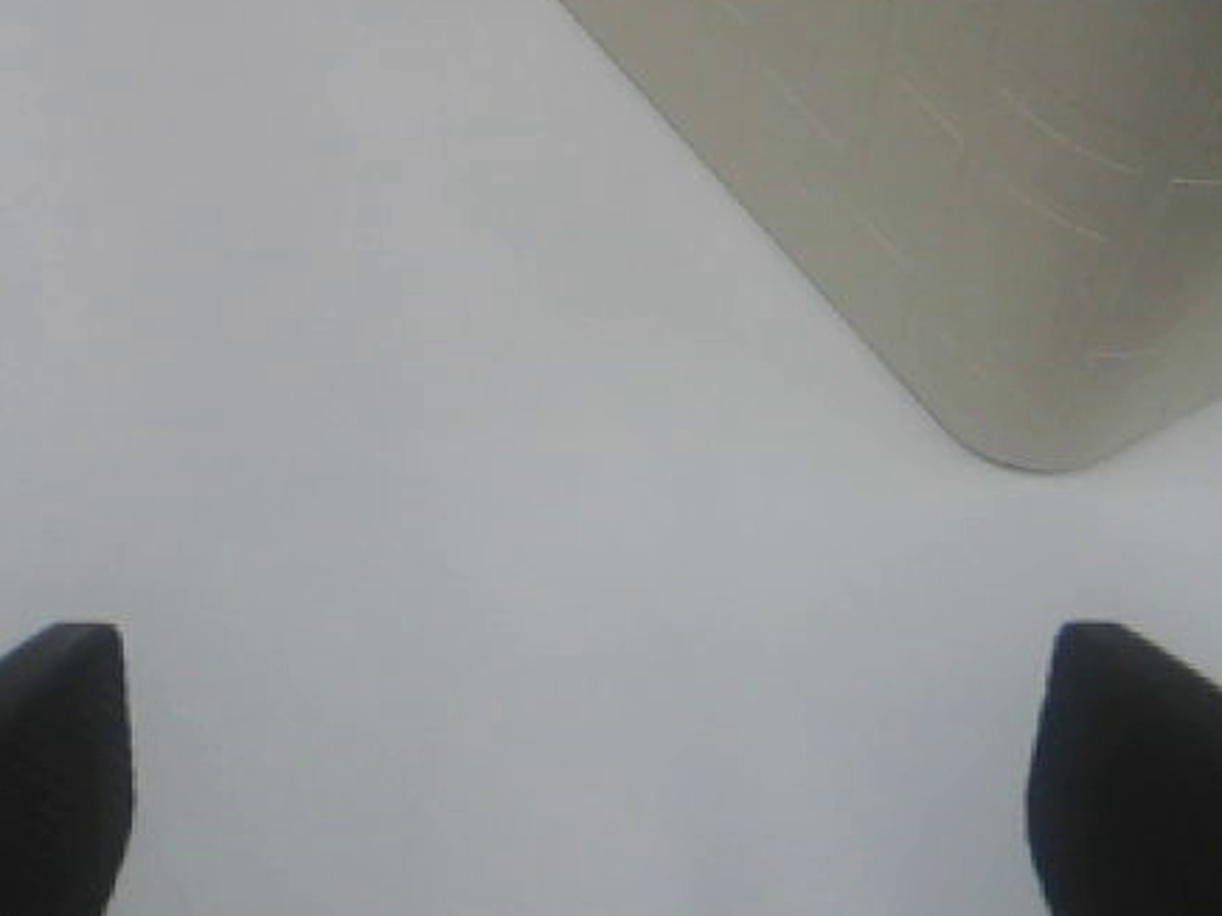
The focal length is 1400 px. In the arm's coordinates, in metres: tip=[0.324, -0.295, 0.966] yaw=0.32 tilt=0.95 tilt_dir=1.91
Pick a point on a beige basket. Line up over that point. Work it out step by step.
Beige basket: at (920, 102)
Going straight down, the gripper lands: below the picture
Gap right in the picture: about 0.088 m
Gap up in the picture: about 0.214 m
Picture right, in the arm's axes = (cos(yaw), sin(yaw)) = (cos(0.32), sin(0.32)) = (0.949, 0.315)
Picture up, in the arm's axes = (-sin(yaw), cos(yaw)) = (-0.315, 0.949)
Move = gap right * picture right + gap up * picture up = 0.088 * (0.949, 0.315) + 0.214 * (-0.315, 0.949) = (0.016, 0.231) m
Target = tip + move = (0.324, -0.295) + (0.016, 0.231) = (0.340, -0.064) m
Length of the move = sqrt(0.016^2 + 0.231^2) = 0.232 m
Lined up already (within 0.02 m)? 0.232 >= 0.02, so no
